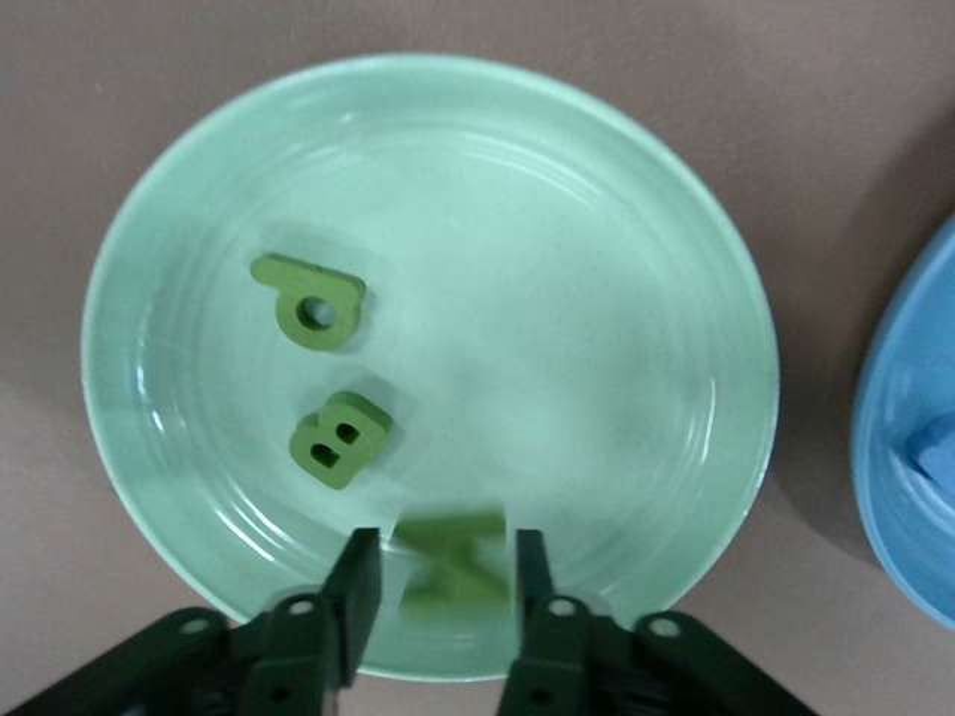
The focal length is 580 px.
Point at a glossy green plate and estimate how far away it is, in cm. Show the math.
Location: (658, 224)
Opposite edges: (115, 490), (739, 237)
Size in pixels = sqrt((739 - 115)^2 + (490 - 237)^2) = 673 px
Real size: about 19.2 cm
Distance from the camera = focal length * real size / size in pixels = 580 * 19.2 / 673 = 16.5 cm
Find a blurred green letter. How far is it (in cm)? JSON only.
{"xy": [448, 563], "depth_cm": 17.4}
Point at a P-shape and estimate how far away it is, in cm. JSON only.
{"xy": [308, 300], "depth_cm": 17.2}
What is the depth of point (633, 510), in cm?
19.6
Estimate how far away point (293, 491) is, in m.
0.203
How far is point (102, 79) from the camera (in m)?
0.158
